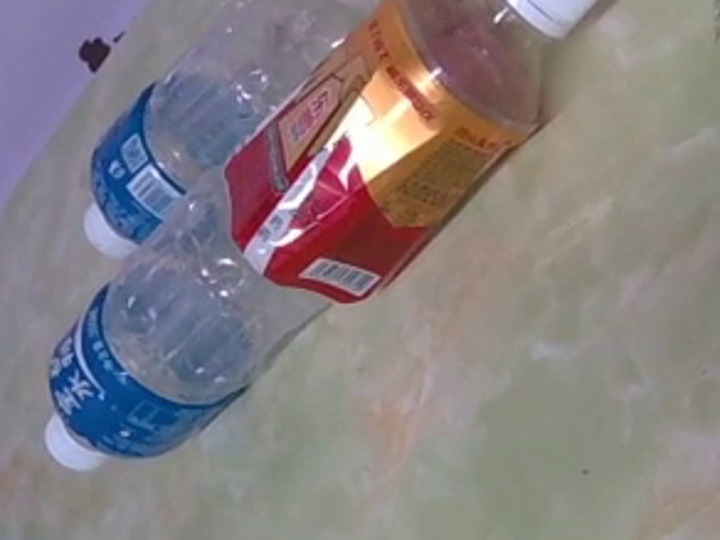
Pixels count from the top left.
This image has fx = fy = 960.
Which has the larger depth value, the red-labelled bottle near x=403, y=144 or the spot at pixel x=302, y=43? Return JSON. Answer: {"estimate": "spot at pixel x=302, y=43"}
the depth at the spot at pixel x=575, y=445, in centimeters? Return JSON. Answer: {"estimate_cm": 25.0}
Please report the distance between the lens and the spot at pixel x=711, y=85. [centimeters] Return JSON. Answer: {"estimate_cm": 24.3}
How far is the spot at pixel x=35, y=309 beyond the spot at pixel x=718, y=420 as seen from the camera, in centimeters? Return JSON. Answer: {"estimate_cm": 39.7}
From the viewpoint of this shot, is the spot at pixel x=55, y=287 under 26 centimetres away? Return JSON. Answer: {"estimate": false}
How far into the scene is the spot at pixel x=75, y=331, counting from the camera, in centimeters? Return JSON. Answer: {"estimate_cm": 37.4}
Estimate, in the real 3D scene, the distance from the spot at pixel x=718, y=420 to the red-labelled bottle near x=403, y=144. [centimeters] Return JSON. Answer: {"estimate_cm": 11.2}
